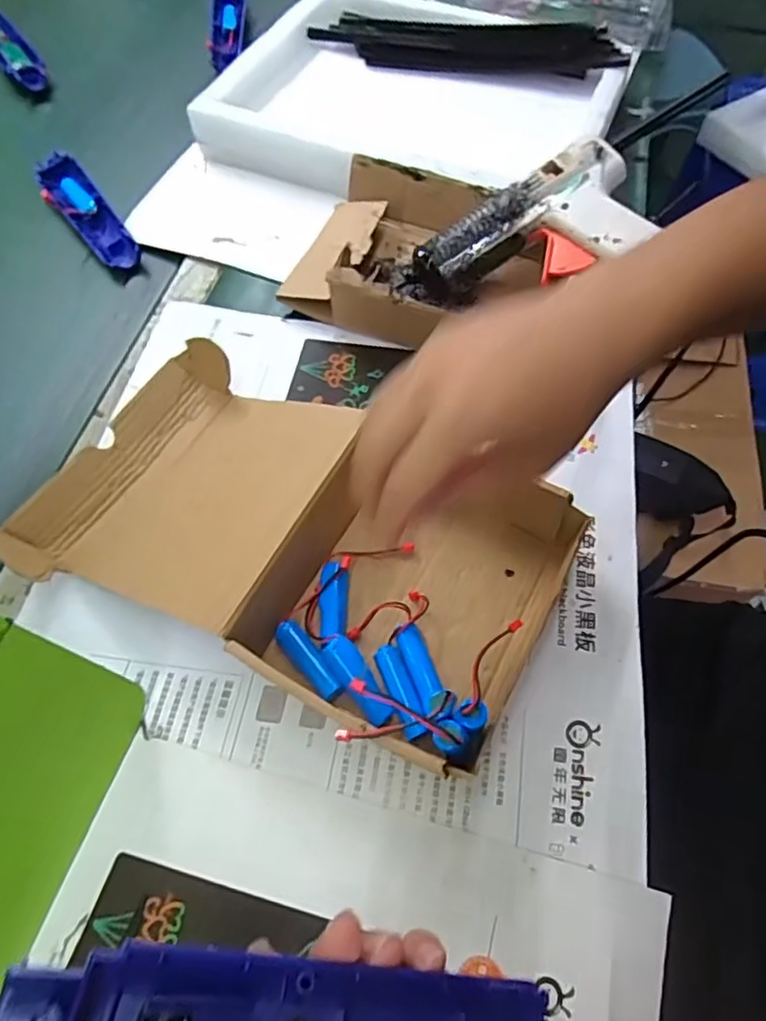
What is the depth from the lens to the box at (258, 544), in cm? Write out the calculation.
Edge pixels: (71, 458), (519, 678)
Physical span across the view ≈ 29.8 cm
Span in pixels = √((519 − 71)² + (678 − 458)²) = 499 px
Focal length ≈ 610 px
Distance = focal length × physical span ÷ span in pixels = 610 × 29.8 ÷ 499 = 36.4 cm
